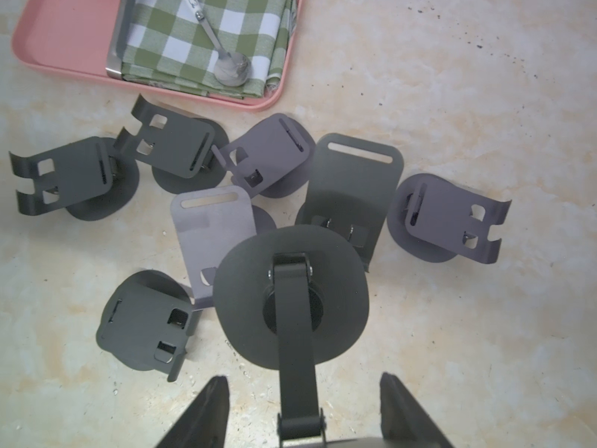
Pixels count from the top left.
From the camera's point of view, which is nearer: the surface at (541, 184) or the surface at (507, 24)? Answer: The surface at (541, 184).
For this photo, is the surface at (80, 86) or the surface at (31, 199) closer to the camera? Answer: The surface at (31, 199).
How far does the camera sit from the surface at (278, 23)? Give it in centimeters. A rough figure will do. Write numbers in words. Answer: Twenty-nine centimetres.
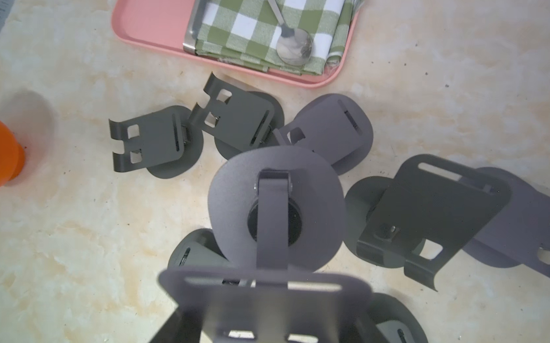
From the camera's point of view, which is nearer: the surface at (449, 55) or the surface at (524, 297)? Answer: The surface at (524, 297).
For this photo, is the surface at (490, 27) or the surface at (70, 165) closer to the camera? Answer: The surface at (490, 27).
How far does the camera sit from the surface at (329, 7)? Give it in centimeters. A rough figure will do. Write numbers in words. Answer: Twenty-five centimetres.
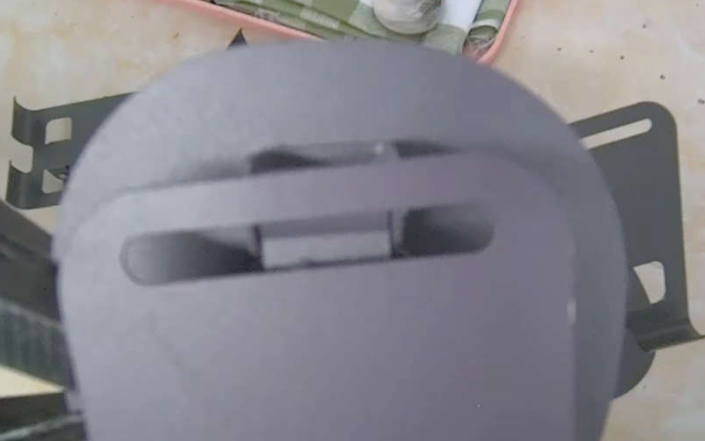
From the camera's point of view, which is nearer: the surface at (72, 211) or the surface at (31, 73)? Answer: The surface at (72, 211).
For this photo, is the surface at (698, 61) or the surface at (78, 7) closer to the camera? Answer: The surface at (698, 61).
How far does the camera sit from the surface at (218, 1)? Give it in centimeters. A rough figure will do. Write numbers in words. Answer: Thirty-seven centimetres.
